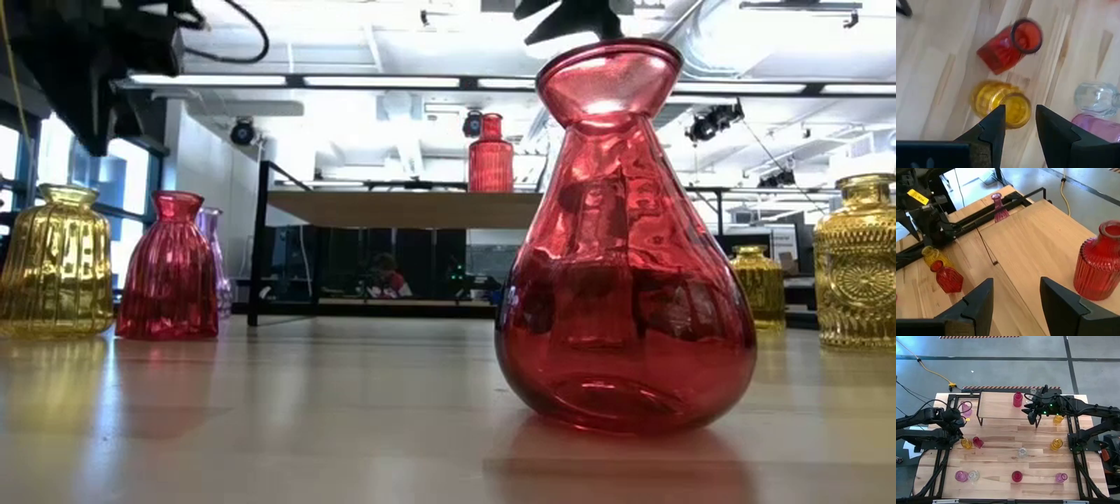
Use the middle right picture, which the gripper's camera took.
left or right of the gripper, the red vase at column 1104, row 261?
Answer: Going by the photo, right.
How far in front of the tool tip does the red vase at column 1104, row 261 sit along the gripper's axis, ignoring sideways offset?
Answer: Approx. 85 mm.
